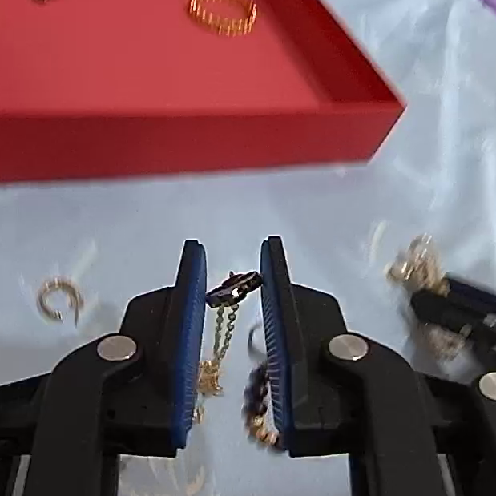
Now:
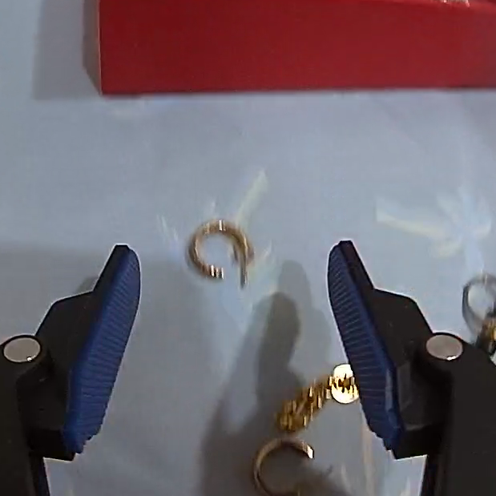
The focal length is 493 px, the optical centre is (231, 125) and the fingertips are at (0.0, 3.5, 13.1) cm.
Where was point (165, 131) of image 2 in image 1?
[24, 213]
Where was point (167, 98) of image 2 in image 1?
[28, 185]
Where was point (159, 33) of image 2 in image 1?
[16, 146]
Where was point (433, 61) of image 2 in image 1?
[250, 150]
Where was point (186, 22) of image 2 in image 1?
[34, 139]
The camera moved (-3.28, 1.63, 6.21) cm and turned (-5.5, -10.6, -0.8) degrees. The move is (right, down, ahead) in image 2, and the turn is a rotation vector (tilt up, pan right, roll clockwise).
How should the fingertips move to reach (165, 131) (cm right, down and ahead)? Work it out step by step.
Match in image 1: (24, 213)
Lens distortion: too large to triangulate
Estimated depth ≈ 17.1 cm
Right of the camera = (x − centre x) × depth ÷ focal length = (165 − 231) × 17.1 ÷ 493 = -2.3 cm
Down from the camera = (y − centre y) × depth ÷ focal length = (131 − 125) × 17.1 ÷ 493 = 0.2 cm
Offset = (right, down, depth) − fingertips = (-2.3, 0.2, 17.1) − (0.0, 3.5, 13.1) = (-2.3, -3.3, 4.0) cm
Is that point where the fingertips would close? no
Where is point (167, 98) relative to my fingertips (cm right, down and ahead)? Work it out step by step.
Match in image 1: (28, 185)
Lens distortion: too large to triangulate
Estimated depth ≈ 18.0 cm
Right of the camera = (x − centre x) × depth ÷ focal length = (167 − 231) × 18.0 ÷ 493 = -2.3 cm
Down from the camera = (y − centre y) × depth ÷ focal length = (98 − 125) × 18.0 ÷ 493 = -1.0 cm
Offset = (right, down, depth) − fingertips = (-2.3, -1.0, 18.0) − (0.0, 3.5, 13.1) = (-2.3, -4.5, 4.9) cm
Is that point where the fingertips would close? no
